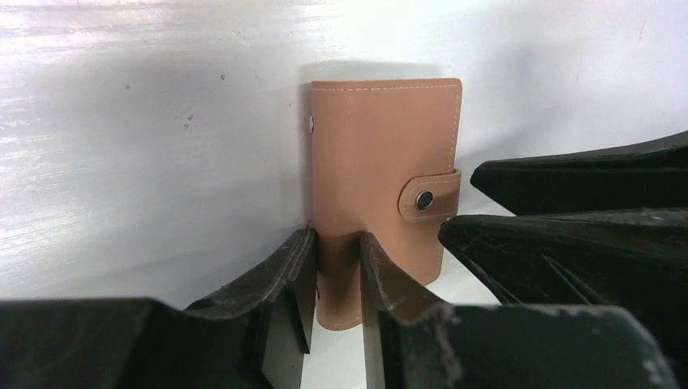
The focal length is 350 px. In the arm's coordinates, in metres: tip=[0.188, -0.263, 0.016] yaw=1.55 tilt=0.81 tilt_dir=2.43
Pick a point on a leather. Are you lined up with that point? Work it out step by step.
Leather: at (385, 121)
Spot straight below the gripper: (337, 237)
Gap right in the image ~ 0.017 m
Gap up in the image ~ 0.048 m
Image right, in the arm's axes = (cos(yaw), sin(yaw)) = (cos(1.55), sin(1.55)) = (0.021, 1.000)
Image up, in the arm's axes = (-sin(yaw), cos(yaw)) = (-1.000, 0.021)
Move = gap right * image right + gap up * image up = 0.017 * (0.021, 1.000) + 0.048 * (-1.000, 0.021) = (-0.048, 0.018) m
Target = tip + move = (0.188, -0.263) + (-0.048, 0.018) = (0.140, -0.245) m
Distance to move = sqrt((-0.048)**2 + 0.018**2) = 0.051 m
Lined up (within 0.02 m)? 0.051 >= 0.02, so no
